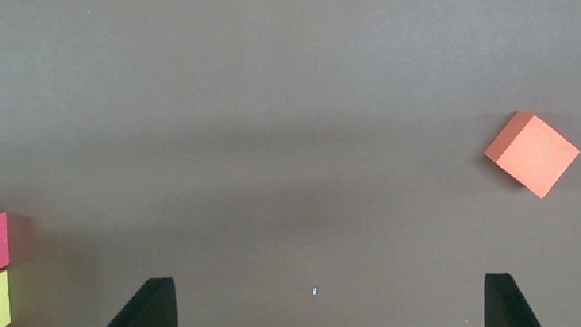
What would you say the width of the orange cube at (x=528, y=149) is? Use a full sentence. The span of the orange cube at (x=528, y=149) from edge to edge is 0.073 m.
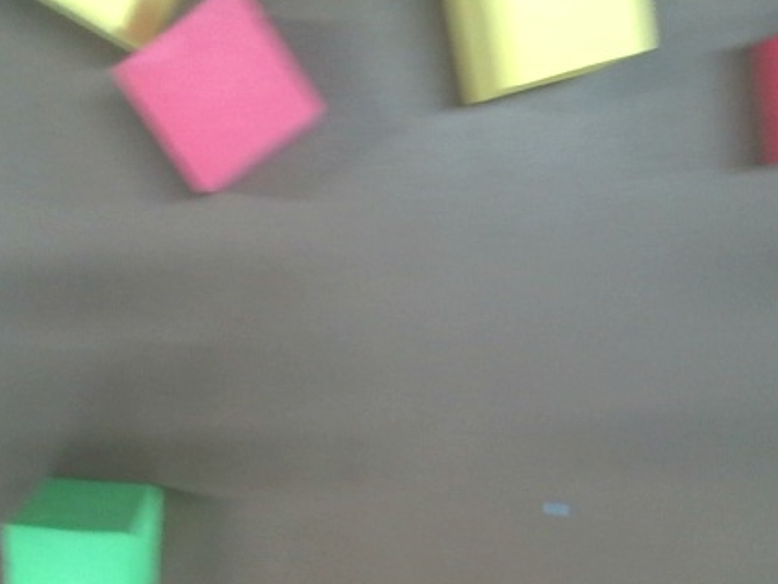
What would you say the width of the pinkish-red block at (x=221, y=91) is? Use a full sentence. The span of the pinkish-red block at (x=221, y=91) from edge to edge is 0.063 m.
